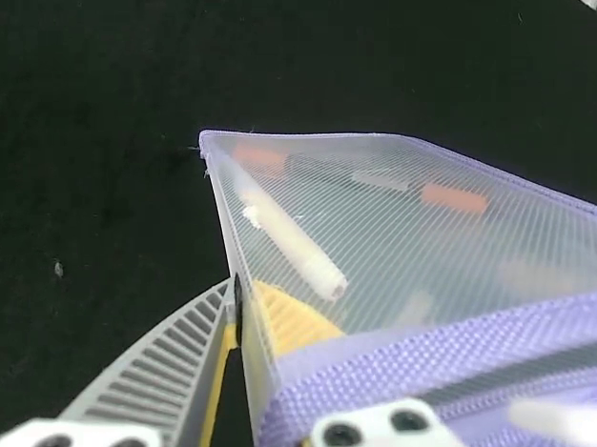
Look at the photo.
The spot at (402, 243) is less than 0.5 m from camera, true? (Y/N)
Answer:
Y
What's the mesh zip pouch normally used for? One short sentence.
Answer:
It's for holding and carrying small items such as stationery.
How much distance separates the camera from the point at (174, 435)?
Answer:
Its depth is about 0.078 m.
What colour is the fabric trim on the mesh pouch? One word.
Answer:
Purple
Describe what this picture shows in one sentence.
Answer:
A see-through mesh pouch with purple edging, holding a white stick-like item and some small orange pieces, sits on a black surface with gripper parts at the bottom of the frame.
